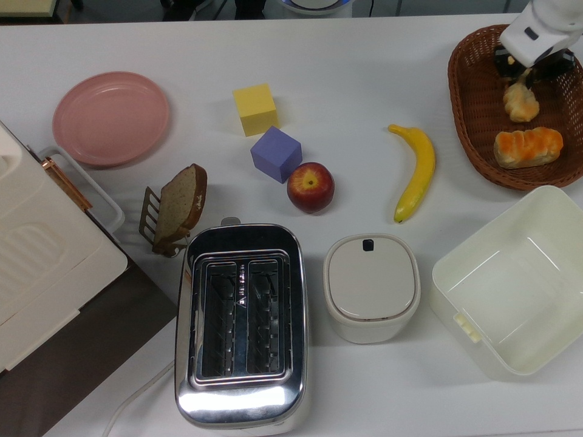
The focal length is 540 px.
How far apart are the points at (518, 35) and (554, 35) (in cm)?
4.8
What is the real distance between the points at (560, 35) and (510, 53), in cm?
12.9
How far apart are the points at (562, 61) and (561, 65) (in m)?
0.008
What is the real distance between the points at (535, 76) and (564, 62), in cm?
5.3
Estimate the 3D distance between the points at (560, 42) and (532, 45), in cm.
4.0
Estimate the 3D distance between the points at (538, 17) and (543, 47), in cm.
4.2
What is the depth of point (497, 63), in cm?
90.9
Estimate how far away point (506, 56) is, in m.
0.899
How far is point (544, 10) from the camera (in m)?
0.750
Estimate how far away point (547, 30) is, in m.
0.768
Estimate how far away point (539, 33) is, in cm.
77.2
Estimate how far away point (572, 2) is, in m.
0.702
